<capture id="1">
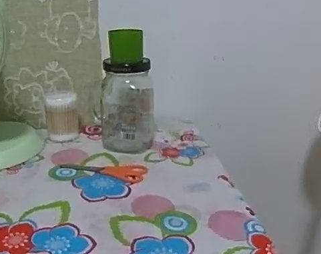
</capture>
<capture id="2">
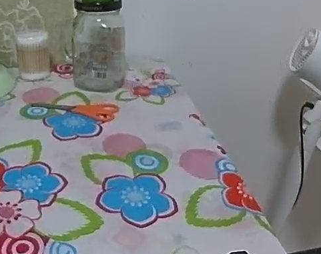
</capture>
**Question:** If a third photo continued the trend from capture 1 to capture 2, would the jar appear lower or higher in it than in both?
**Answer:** higher

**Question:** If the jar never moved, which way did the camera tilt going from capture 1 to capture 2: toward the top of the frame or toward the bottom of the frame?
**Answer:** toward the bottom of the frame

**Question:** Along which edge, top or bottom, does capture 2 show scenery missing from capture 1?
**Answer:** bottom

